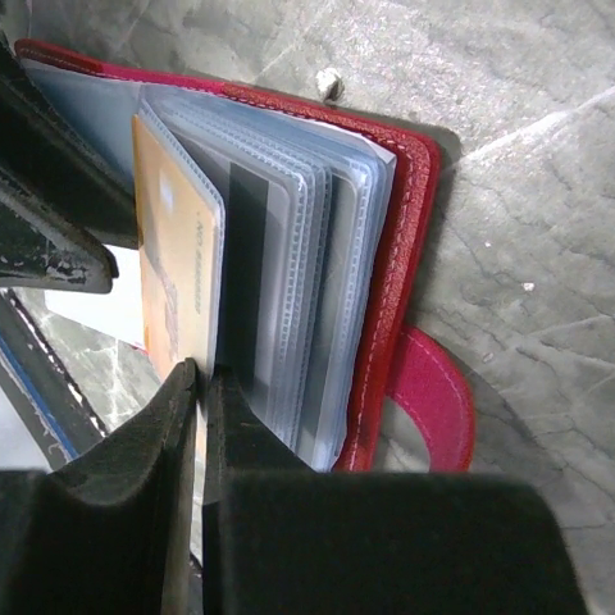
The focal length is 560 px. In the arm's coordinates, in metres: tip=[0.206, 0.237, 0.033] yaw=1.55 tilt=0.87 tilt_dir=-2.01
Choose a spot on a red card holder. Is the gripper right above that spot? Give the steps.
Red card holder: at (406, 370)
Spot straight below the gripper: (266, 340)
Error right in the image ~ 0.045 m
Error up in the image ~ 0.016 m, after correcting for the viewing angle (in raw pixels, the point is below the landing spot)
Image right, in the arm's axes = (cos(yaw), sin(yaw)) = (cos(1.55), sin(1.55)) = (0.021, 1.000)
Image up, in the arm's axes = (-sin(yaw), cos(yaw)) = (-1.000, 0.021)
Move = error right * image right + error up * image up = 0.045 * (0.021, 1.000) + 0.016 * (-1.000, 0.021) = (-0.015, 0.045) m
Goal = tip + move = (0.206, 0.237) + (-0.015, 0.045) = (0.191, 0.282) m
Length of the move = sqrt((-0.015)**2 + 0.045**2) = 0.047 m
Lined up (within 0.02 m)? 0.047 >= 0.02, so no
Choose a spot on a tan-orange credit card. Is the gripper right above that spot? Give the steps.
Tan-orange credit card: at (181, 205)
Spot straight below the gripper: (266, 340)
Error right in the image ~ -0.006 m
Error up in the image ~ 0.046 m
Image right, in the arm's axes = (cos(yaw), sin(yaw)) = (cos(1.55), sin(1.55)) = (0.021, 1.000)
Image up, in the arm's axes = (-sin(yaw), cos(yaw)) = (-1.000, 0.021)
Move = error right * image right + error up * image up = -0.006 * (0.021, 1.000) + 0.046 * (-1.000, 0.021) = (-0.046, -0.005) m
Goal = tip + move = (0.206, 0.237) + (-0.046, -0.005) = (0.160, 0.232) m
Length of the move = sqrt((-0.046)**2 + (-0.005)**2) = 0.046 m
Lined up (within 0.02 m)? 0.046 >= 0.02, so no
